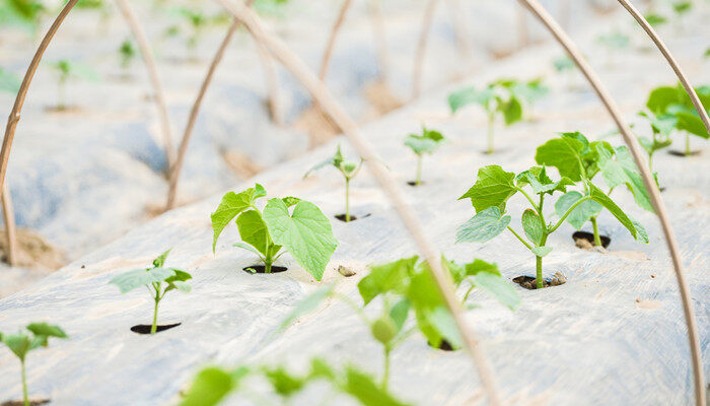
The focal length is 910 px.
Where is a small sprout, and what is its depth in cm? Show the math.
Position in the image: (278, 228)
Edges: (217, 207), (335, 250)
Size in the image = sqrt((335 - 217)^2 + (250 - 207)^2) = 126 px
Real size ≈ 14.3 cm
Distance = focal length * real size / size in the image = 910 * 14.3 / 126 = 103.3 cm
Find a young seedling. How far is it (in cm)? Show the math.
Position in the image: (536, 215)
Edges: (456, 229), (598, 189)
Size in the image = sqrt((598 - 456)^2 + (229 - 189)^2) = 148 px
Real size ≈ 16.9 cm
Distance = focal length * real size / size in the image = 910 * 16.9 / 148 = 103.9 cm
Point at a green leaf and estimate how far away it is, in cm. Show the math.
Position in the image: (302, 233)
Edges: (270, 200), (328, 261)
Size in the image = sqrt((328 - 270)^2 + (261 - 200)^2) = 84 px
Real size ≈ 9.5 cm
Distance = focal length * real size / size in the image = 910 * 9.5 / 84 = 102.9 cm
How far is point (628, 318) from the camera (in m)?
1.00
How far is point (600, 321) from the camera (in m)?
0.99
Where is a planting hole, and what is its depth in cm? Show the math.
Position in the image: (147, 328)
Edges: (131, 330), (182, 323)
Size in the image = sqrt((182 - 131)^2 + (330 - 323)^2) = 51 px
Real size ≈ 5.6 cm
Distance = focal length * real size / size in the image = 910 * 5.6 / 51 = 99.9 cm
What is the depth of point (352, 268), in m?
1.14
